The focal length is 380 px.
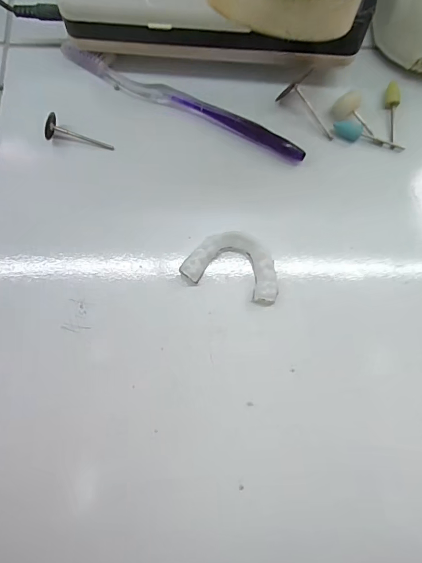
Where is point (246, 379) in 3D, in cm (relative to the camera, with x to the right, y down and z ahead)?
(2.1, 5.9, 22.7)

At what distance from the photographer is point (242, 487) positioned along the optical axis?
21.4cm

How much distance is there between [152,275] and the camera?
0.792ft

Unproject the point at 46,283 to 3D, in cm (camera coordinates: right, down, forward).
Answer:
(-10.5, 0.1, 24.0)

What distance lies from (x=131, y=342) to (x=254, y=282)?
0.281ft

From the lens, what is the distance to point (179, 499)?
20.7 centimetres

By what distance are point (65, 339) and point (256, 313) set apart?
119 mm

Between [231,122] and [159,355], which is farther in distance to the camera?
[231,122]

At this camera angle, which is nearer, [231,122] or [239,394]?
[239,394]

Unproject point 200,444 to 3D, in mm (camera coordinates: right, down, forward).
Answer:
(-6, 94, 218)

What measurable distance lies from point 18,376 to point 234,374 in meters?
0.13

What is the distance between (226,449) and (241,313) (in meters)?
0.08

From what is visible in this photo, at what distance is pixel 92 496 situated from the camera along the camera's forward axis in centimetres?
20.6

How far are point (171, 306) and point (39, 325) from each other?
83mm

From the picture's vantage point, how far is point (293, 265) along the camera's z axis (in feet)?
0.80

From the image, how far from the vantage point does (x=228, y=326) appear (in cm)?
23.5

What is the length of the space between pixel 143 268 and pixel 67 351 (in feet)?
0.22

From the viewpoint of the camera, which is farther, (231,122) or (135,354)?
(231,122)

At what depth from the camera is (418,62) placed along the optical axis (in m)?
0.26

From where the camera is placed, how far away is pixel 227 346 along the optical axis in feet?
0.76

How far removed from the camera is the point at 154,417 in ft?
0.73
